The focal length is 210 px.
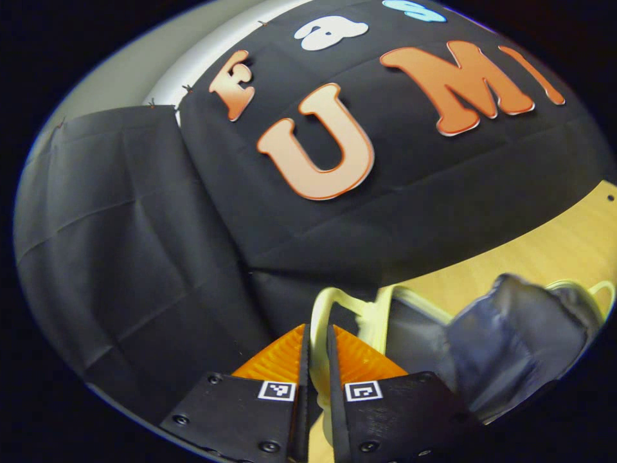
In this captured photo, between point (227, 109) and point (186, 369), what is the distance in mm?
1142

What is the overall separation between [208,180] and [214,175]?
0.046m

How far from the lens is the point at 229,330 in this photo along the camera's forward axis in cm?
68.3

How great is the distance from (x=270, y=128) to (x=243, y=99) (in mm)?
217

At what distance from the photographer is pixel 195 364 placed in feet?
1.693

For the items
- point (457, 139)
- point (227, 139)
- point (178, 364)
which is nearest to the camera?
point (457, 139)

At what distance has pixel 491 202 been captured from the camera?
1.334 feet

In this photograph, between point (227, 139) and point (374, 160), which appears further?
point (227, 139)

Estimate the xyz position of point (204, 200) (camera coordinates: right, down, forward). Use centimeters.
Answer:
(-44.6, -14.9, 78.9)

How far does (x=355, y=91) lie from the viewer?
41.3cm

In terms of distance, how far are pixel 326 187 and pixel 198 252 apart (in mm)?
550

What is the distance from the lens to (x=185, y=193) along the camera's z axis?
0.727 metres

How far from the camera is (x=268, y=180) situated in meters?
0.689

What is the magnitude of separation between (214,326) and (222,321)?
0.040m

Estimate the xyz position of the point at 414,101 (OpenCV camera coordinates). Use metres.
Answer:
(0.259, -0.378, 0.369)

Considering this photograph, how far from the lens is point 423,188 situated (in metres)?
0.476

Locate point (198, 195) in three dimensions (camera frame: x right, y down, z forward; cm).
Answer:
(-46.5, -17.6, 77.3)

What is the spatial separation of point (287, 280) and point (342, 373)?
29.86 inches

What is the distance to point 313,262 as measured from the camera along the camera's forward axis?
2.397 feet

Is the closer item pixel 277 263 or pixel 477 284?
pixel 477 284

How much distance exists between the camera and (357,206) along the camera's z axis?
1.902ft

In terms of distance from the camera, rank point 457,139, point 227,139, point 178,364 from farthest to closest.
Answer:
point 227,139 > point 178,364 > point 457,139

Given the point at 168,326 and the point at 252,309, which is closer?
the point at 168,326
